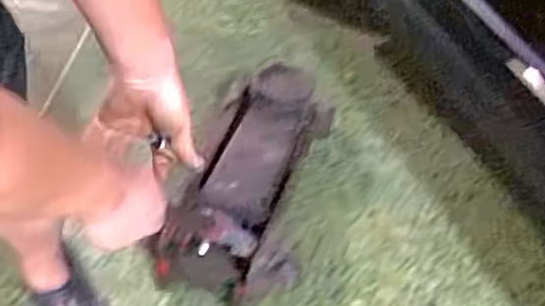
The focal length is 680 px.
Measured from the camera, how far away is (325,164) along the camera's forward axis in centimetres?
142.4

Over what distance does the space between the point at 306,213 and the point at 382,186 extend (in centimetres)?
17.5

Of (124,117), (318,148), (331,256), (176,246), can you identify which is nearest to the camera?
(124,117)

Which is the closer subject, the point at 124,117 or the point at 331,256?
the point at 124,117

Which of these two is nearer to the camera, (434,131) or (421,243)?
(421,243)

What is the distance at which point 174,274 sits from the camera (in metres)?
1.156

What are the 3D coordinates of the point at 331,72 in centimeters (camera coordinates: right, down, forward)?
(14.1, -19.3, 163.6)

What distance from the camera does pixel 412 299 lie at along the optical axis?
3.986 feet

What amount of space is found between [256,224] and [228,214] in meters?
0.066

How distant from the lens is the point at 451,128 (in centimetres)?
145.1

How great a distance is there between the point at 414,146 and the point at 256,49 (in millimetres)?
529

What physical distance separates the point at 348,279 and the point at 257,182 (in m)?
0.245

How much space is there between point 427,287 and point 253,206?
0.343 meters

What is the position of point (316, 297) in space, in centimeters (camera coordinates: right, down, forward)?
(7.9, 26.1, 123.7)

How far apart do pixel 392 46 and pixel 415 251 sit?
50.1 cm

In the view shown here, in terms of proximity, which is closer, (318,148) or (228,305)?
(228,305)

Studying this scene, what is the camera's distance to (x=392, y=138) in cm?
150.1

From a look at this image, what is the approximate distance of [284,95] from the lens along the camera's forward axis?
1336 mm

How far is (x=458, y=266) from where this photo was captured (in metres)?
1.261

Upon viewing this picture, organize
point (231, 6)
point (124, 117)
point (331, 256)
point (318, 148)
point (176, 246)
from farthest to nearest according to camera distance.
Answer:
point (231, 6) > point (318, 148) > point (331, 256) > point (176, 246) > point (124, 117)

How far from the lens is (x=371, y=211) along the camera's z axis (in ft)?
4.474

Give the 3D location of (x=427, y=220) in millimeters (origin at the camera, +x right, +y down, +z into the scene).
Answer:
(308, 135, 1362)

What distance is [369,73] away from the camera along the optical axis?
1.568 meters
